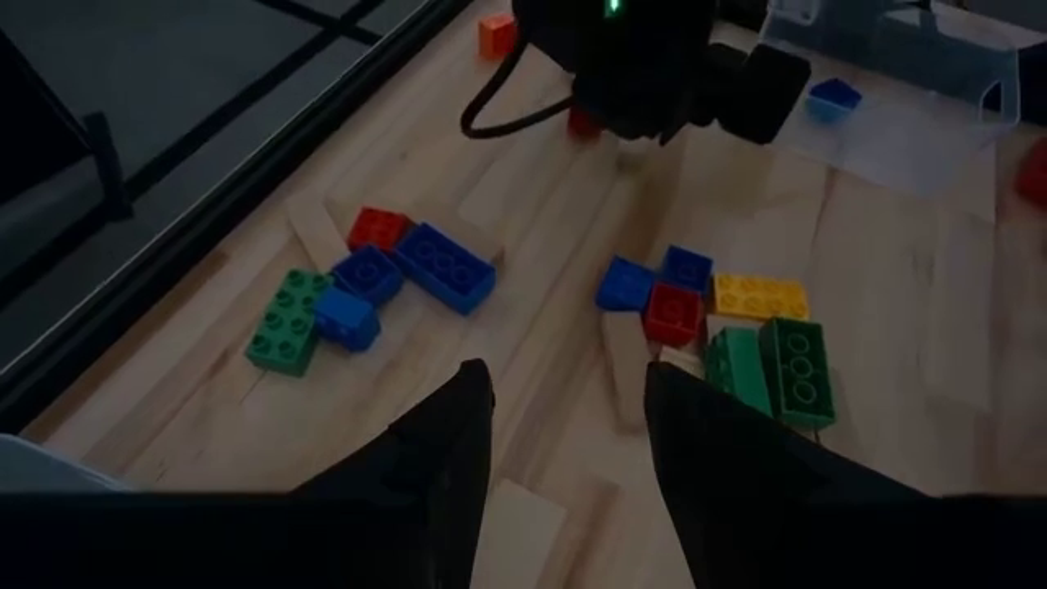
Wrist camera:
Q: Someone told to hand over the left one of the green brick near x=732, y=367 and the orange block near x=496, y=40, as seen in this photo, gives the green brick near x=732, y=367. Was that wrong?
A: yes
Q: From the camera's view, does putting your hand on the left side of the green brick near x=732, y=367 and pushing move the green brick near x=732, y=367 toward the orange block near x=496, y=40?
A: no
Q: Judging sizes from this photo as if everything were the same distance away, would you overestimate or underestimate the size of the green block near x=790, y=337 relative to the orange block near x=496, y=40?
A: overestimate
